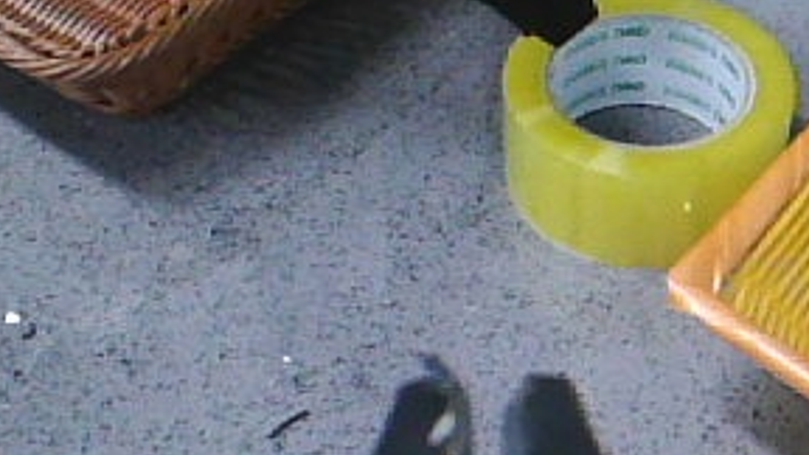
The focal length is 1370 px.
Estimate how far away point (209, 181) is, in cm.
55.4
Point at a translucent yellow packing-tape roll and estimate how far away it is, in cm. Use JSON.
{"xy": [622, 203], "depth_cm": 49.8}
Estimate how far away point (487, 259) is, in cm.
51.9
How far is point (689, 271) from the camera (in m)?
0.424
